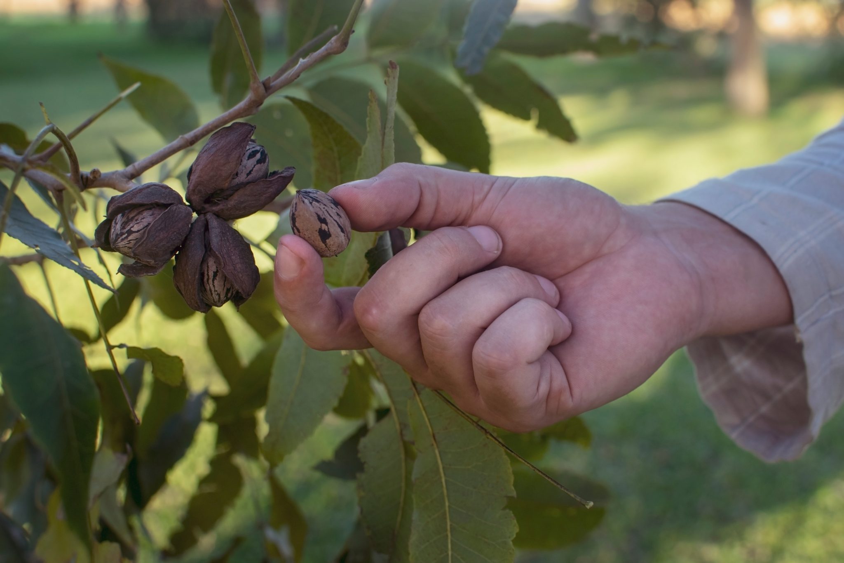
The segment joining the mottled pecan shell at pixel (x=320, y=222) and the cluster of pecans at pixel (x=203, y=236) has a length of 40 millimeters.
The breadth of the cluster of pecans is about 61 millimeters.
